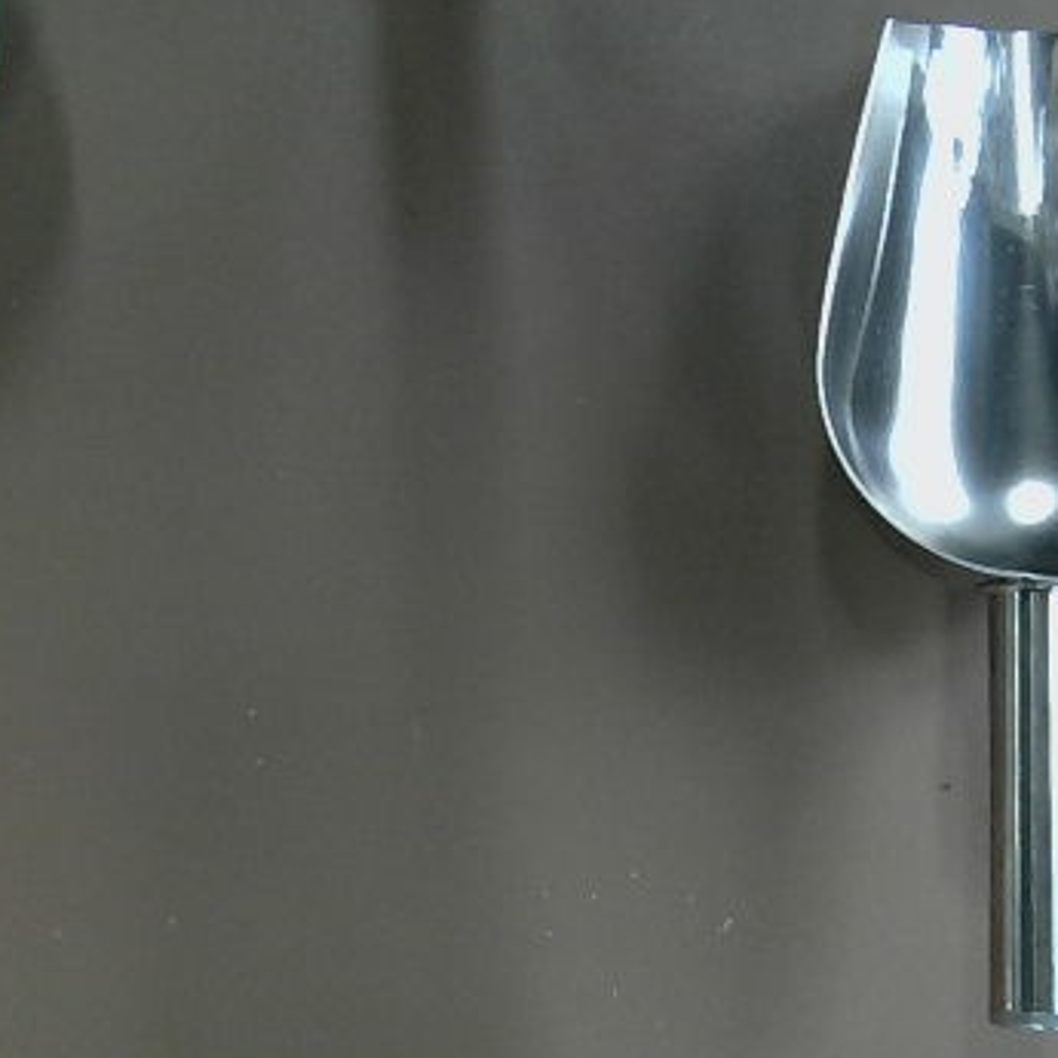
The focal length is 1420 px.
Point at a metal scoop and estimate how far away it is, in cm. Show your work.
Location: (1047, 332)
Opposite edges: (1004, 1021), (1056, 35)
Apparent size = √((1056 − 1004)² + (1021 − 35)²) = 987 px
True size ≈ 23.0 cm
Distance from the camera = focal length × true size ÷ apparent size = 1420 × 23.0 ÷ 987 = 33.1 cm
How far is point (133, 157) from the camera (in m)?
0.35
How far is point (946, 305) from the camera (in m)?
0.33
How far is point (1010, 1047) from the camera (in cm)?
34.7
